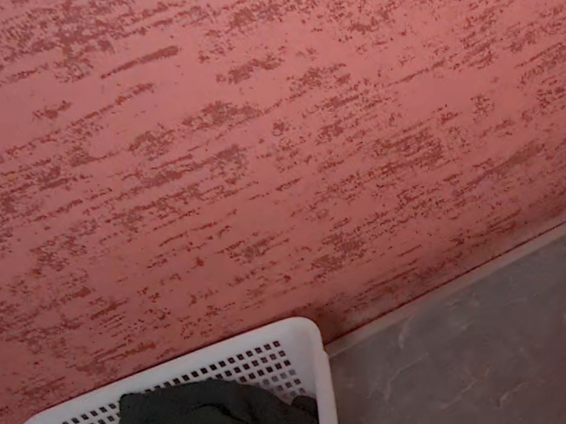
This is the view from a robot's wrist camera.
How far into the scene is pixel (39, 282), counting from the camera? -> 64.8 centimeters
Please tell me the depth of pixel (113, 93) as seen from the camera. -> 55.6 centimeters
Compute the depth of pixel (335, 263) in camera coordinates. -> 69.9 centimeters
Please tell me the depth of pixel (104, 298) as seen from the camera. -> 67.1 centimeters
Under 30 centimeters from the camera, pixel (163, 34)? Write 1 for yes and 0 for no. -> 0
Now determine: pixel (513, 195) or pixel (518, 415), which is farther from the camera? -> pixel (513, 195)
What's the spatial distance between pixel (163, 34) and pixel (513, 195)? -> 42.3 centimeters
